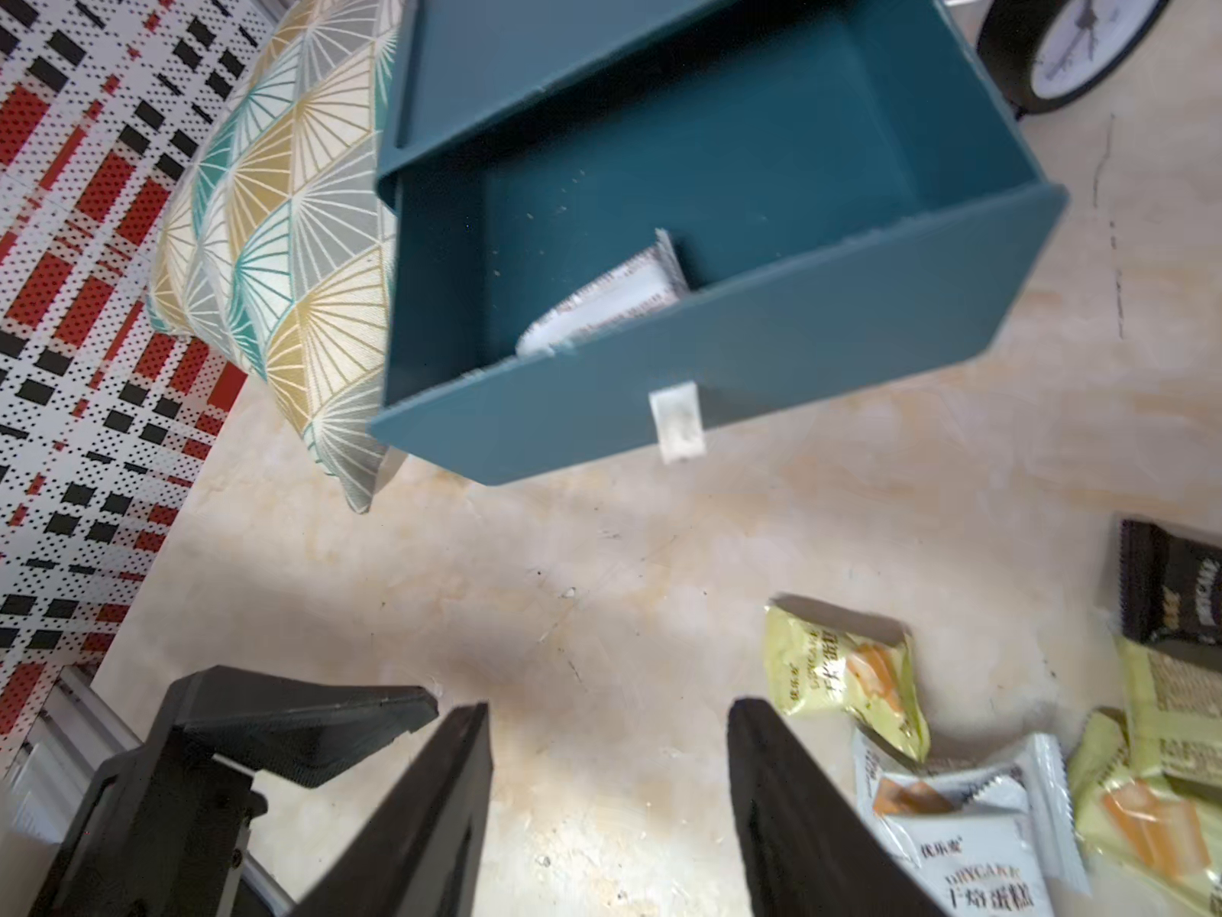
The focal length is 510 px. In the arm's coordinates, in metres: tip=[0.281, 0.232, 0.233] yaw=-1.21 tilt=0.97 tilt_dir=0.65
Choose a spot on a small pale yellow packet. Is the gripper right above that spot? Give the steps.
Small pale yellow packet: pixel (829, 670)
Going straight down, the gripper lands at: (762, 728)
Gap right in the picture: about 0.038 m
Gap up in the picture: about 0.025 m
Picture right, in the arm's axes = (cos(yaw), sin(yaw)) = (cos(-1.21), sin(-1.21)) = (0.353, -0.936)
Picture up, in the arm's axes = (-sin(yaw), cos(yaw)) = (0.936, 0.353)
Move = gap right * picture right + gap up * picture up = 0.038 * (0.353, -0.936) + 0.025 * (0.936, 0.353) = (0.037, -0.027) m
Goal = tip + move = (0.281, 0.232) + (0.037, -0.027) = (0.318, 0.205) m
Length of the move = sqrt(0.037^2 + (-0.027)^2) = 0.046 m
Lined up (within 0.02 m)? 0.046 >= 0.02, so no
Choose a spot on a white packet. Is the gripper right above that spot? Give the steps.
White packet: pixel (645, 284)
Going straight down, the gripper lands at: (762, 728)
Gap right in the picture: about 0.001 m
Gap up in the picture: about 0.134 m
Picture right, in the arm's axes = (cos(yaw), sin(yaw)) = (cos(-1.21), sin(-1.21)) = (0.353, -0.936)
Picture up, in the arm's axes = (-sin(yaw), cos(yaw)) = (0.936, 0.353)
Move = gap right * picture right + gap up * picture up = 0.001 * (0.353, -0.936) + 0.134 * (0.936, 0.353) = (0.126, 0.046) m
Goal = tip + move = (0.281, 0.232) + (0.126, 0.046) = (0.407, 0.278) m
Length of the move = sqrt(0.126^2 + 0.046^2) = 0.134 m
Lined up (within 0.02 m)? 0.134 >= 0.02, so no
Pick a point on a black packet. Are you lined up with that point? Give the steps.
Black packet: pixel (1195, 587)
Going straight down, the gripper lands at: (762, 728)
Gap right in the picture: about 0.190 m
Gap up in the picture: about 0.052 m
Picture right, in the arm's axes = (cos(yaw), sin(yaw)) = (cos(-1.21), sin(-1.21)) = (0.353, -0.936)
Picture up, in the arm's axes = (-sin(yaw), cos(yaw)) = (0.936, 0.353)
Move = gap right * picture right + gap up * picture up = 0.190 * (0.353, -0.936) + 0.052 * (0.936, 0.353) = (0.116, -0.159) m
Goal = tip + move = (0.281, 0.232) + (0.116, -0.159) = (0.397, 0.073) m
Length of the move = sqrt(0.116^2 + (-0.159)^2) = 0.197 m
Lined up (within 0.02 m)? 0.197 >= 0.02, so no
